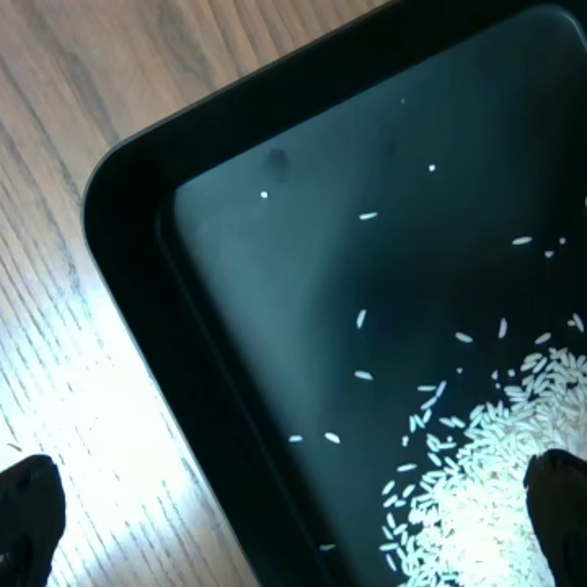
### What is the separation between the fingertips and the black tray at (564,100)? Tell me briefly.
approx 16.3cm

